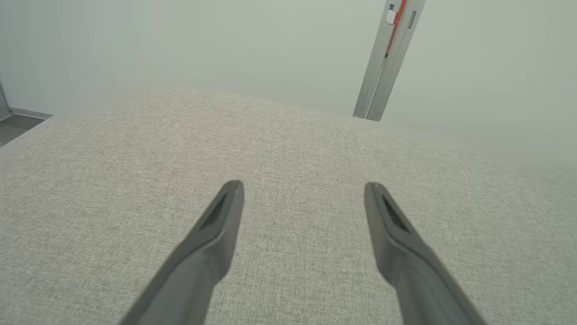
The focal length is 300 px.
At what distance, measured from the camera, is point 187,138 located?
1.053 feet

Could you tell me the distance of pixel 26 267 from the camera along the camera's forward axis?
18.2 centimetres

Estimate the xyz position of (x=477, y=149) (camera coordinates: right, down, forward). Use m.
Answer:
(0.256, -0.017, 0.401)

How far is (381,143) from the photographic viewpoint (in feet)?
1.243

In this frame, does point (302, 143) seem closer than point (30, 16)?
Yes

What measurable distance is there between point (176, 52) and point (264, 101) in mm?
399

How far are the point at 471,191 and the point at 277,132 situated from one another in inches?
8.62

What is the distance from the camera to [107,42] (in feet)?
2.441

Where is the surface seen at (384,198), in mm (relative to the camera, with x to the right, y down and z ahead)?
(30, 11, 92)

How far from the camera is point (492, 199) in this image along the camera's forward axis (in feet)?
0.996

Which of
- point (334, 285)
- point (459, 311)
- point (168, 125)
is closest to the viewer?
point (459, 311)

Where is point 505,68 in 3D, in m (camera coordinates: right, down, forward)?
(0.475, -0.206, 0.652)

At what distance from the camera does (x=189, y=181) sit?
26.2 cm

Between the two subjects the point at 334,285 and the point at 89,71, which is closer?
the point at 334,285

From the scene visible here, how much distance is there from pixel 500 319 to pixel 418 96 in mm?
612

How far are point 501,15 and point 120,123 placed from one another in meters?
0.717

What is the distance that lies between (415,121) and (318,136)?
48.3 centimetres

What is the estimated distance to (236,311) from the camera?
17.8cm

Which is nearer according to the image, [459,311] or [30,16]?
[459,311]

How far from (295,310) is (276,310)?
12mm

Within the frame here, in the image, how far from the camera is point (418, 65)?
26.97 inches

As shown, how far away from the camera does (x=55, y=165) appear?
0.265 metres

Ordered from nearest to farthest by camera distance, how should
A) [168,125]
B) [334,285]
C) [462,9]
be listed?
[334,285] → [168,125] → [462,9]
